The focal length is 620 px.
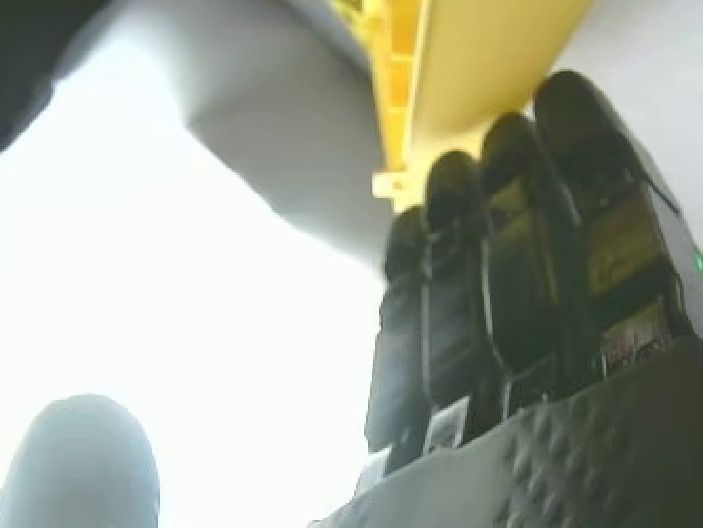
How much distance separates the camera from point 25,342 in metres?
0.493

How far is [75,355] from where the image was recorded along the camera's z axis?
19.41 inches

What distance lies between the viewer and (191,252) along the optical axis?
48.3 centimetres

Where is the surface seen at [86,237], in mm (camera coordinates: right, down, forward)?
(-195, -18, 494)

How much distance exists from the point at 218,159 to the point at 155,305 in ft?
0.390

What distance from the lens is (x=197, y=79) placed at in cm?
50.1

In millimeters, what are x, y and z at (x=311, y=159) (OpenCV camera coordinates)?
(-28, -74, 465)

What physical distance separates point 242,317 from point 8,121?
23.4 cm

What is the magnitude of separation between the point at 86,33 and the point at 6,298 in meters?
0.214

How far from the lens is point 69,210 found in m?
0.496

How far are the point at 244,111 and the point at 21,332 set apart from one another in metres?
0.235

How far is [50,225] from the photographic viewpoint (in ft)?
1.628

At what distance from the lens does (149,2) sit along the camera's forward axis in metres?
0.526

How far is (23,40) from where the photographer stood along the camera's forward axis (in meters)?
0.539

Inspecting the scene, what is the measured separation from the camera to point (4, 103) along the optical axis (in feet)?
1.712

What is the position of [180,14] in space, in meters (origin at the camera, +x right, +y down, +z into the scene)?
(-0.128, -0.188, 0.516)
